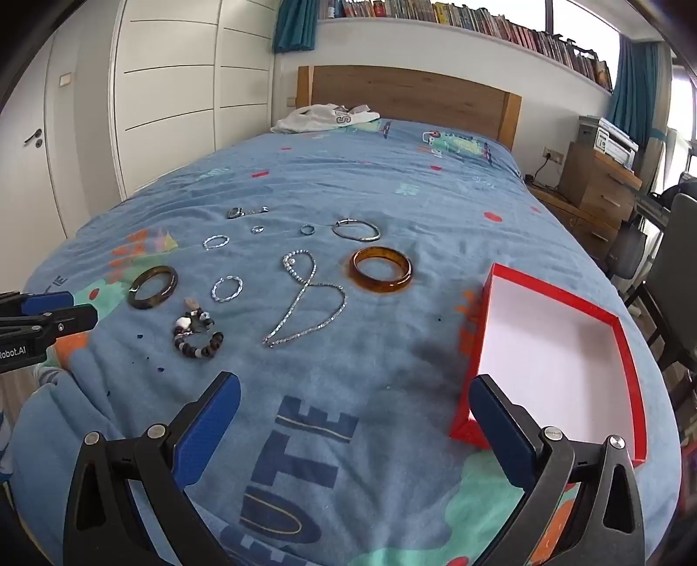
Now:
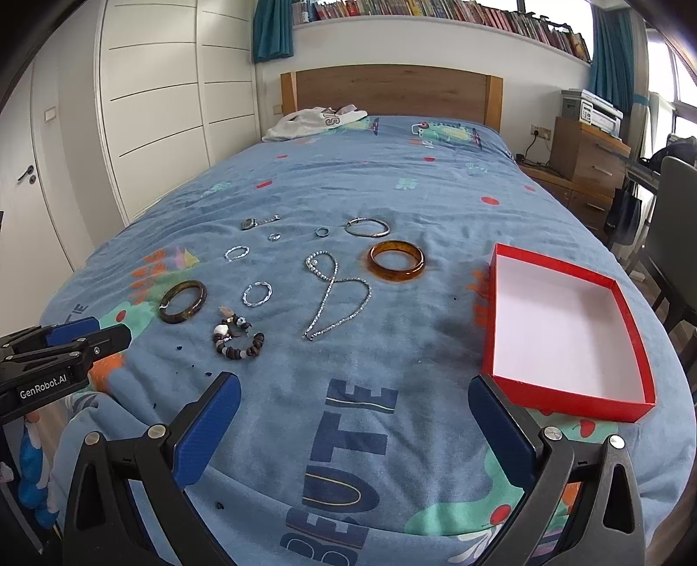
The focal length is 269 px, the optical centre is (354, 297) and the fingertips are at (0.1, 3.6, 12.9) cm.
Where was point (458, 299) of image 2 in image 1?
[443, 320]
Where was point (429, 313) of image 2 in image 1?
[407, 333]
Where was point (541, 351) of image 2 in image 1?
[529, 388]
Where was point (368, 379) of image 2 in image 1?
[326, 401]
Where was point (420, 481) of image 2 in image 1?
[368, 523]
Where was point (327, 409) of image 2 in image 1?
[276, 428]
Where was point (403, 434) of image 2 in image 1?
[356, 469]
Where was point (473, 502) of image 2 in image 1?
[427, 550]
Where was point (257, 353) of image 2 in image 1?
[212, 354]
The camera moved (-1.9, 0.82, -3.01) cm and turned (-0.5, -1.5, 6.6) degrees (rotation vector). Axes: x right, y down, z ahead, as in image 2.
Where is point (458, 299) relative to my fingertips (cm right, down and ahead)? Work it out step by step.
Match in image 1: (443, 320)
Lens distortion: small
Corrected for the turn = (443, 320) rotated by (0.5, 1.5, -6.6) degrees = (453, 307)
Disparity in y = 307 - 299 = 8 px, too small to triangulate
Depth by eye ≈ 28.2 cm
Right of the camera ≈ 11.5 cm
Down from the camera ≈ 0.2 cm
Offset = (right, down, depth) - fingertips = (11.5, 0.2, 28.2) - (0.1, 3.6, 12.9) = (11.4, -3.4, 15.3) cm
If I closed now, would that point be between the fingertips? no
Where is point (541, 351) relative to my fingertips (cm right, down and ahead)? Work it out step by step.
Match in image 1: (529, 388)
Lens distortion: too large to triangulate
Depth by eye ≈ 23.0 cm
Right of the camera ≈ 19.7 cm
Down from the camera ≈ 5.7 cm
Offset = (right, down, depth) - fingertips = (19.7, 5.7, 23.0) - (0.1, 3.6, 12.9) = (19.6, 2.1, 10.1) cm
If I closed now, would that point be between the fingertips? no
